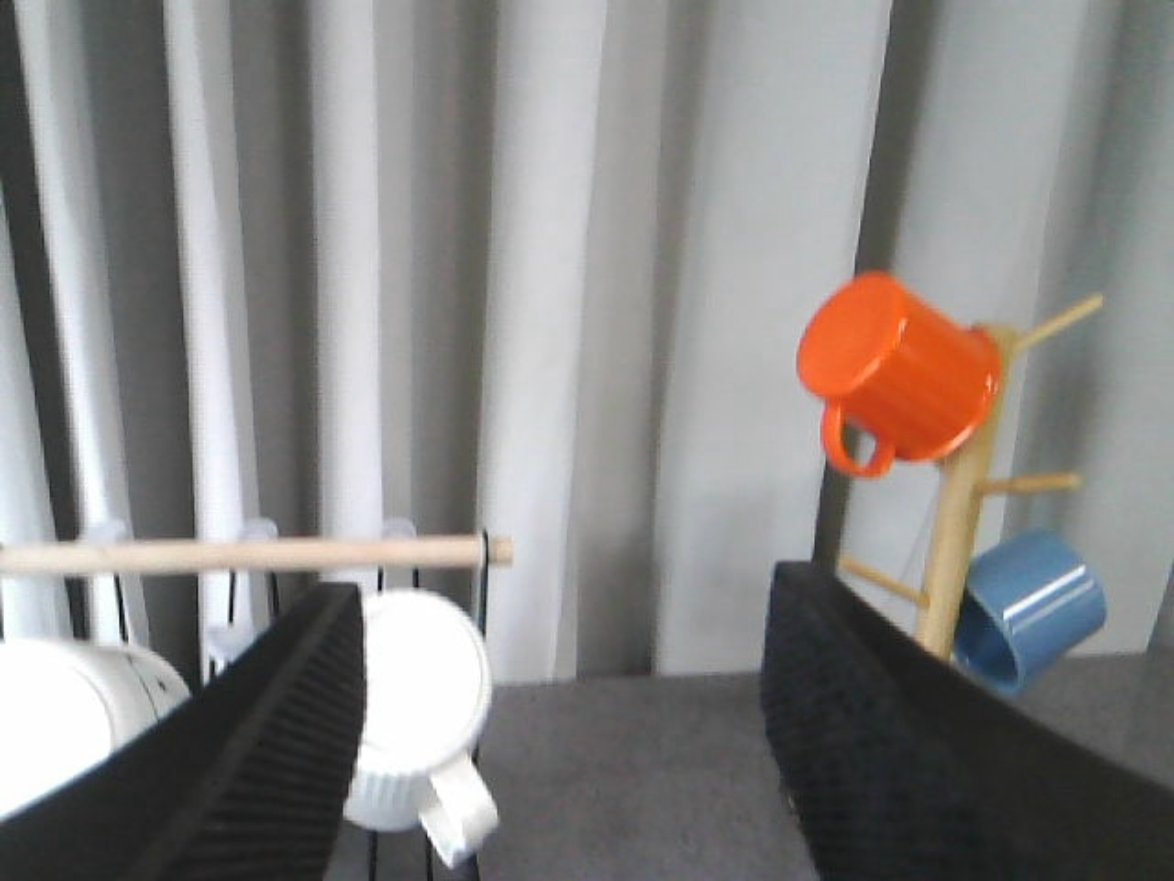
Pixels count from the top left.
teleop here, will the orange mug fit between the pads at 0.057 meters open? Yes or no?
no
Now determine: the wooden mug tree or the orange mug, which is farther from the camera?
the wooden mug tree
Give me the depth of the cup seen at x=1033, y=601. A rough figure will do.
roughly 0.48 meters
